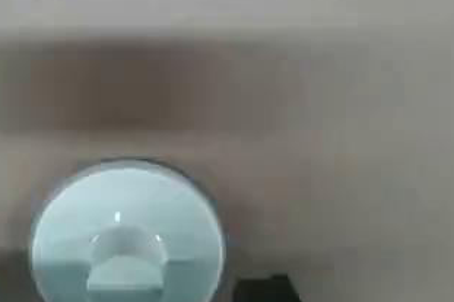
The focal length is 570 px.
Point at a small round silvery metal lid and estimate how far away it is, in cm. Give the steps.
Position in the image: (126, 238)
Endpoints: (31, 251), (224, 251)
Span in pixels = 224 - 31 = 193 px
Actual span ~ 5.8 cm
Distance = focal length * actual span / span in pixels = 570 * 5.8 / 193 = 17.1 cm
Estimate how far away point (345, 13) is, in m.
0.17
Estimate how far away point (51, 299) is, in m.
0.17
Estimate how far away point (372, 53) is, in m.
0.17
